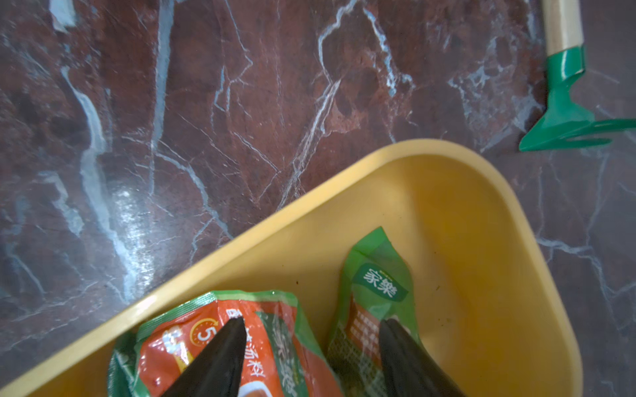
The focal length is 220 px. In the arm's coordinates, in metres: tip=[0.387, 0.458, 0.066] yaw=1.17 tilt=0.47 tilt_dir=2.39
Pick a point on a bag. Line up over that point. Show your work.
Bag: pixel (286, 368)
Going straight down, the gripper lands at: (298, 281)
Offset right in the image ≈ -0.010 m
Offset up in the image ≈ -0.024 m
Image right, in the arm's axes = (cos(yaw), sin(yaw)) = (cos(1.17), sin(1.17)) = (0.390, 0.921)
Image up, in the arm's axes = (-sin(yaw), cos(yaw)) = (-0.921, 0.390)
Move = offset right × image right + offset up × image up = -0.010 × (0.390, 0.921) + (-0.024) × (-0.921, 0.390) = (0.018, -0.019) m
Goal = tip + move = (0.387, 0.458) + (0.018, -0.019) = (0.405, 0.439) m
Length of the move = √(0.018² + (-0.019)²) = 0.026 m
Lined up before the move (within 0.02 m)? 0.026 ≥ 0.02, so no
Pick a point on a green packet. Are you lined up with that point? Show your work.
Green packet: pixel (376, 283)
Going straight down, the gripper lands at: (298, 281)
Offset right in the image ≈ 0.042 m
Offset up in the image ≈ 0.005 m
Image right, in the arm's axes = (cos(yaw), sin(yaw)) = (cos(1.17), sin(1.17)) = (0.390, 0.921)
Image up, in the arm's axes = (-sin(yaw), cos(yaw)) = (-0.921, 0.390)
Move = offset right × image right + offset up × image up = 0.042 × (0.390, 0.921) + 0.005 × (-0.921, 0.390) = (0.012, 0.041) m
Goal = tip + move = (0.387, 0.458) + (0.012, 0.041) = (0.399, 0.499) m
Length of the move = √(0.012² + 0.041²) = 0.043 m
Lined up (within 0.02 m)? 0.043 ≥ 0.02, so no
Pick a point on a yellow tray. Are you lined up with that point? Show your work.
Yellow tray: pixel (478, 301)
Going straight down, the gripper lands at: (298, 281)
Offset right in the image ≈ 0.105 m
Offset up in the image ≈ -0.007 m
Image right, in the arm's axes = (cos(yaw), sin(yaw)) = (cos(1.17), sin(1.17)) = (0.390, 0.921)
Image up, in the arm's axes = (-sin(yaw), cos(yaw)) = (-0.921, 0.390)
Move = offset right × image right + offset up × image up = 0.105 × (0.390, 0.921) + (-0.007) × (-0.921, 0.390) = (0.047, 0.094) m
Goal = tip + move = (0.387, 0.458) + (0.047, 0.094) = (0.434, 0.552) m
Length of the move = √(0.047² + 0.094²) = 0.105 m
Lined up (within 0.02 m)? 0.105 ≥ 0.02, so no
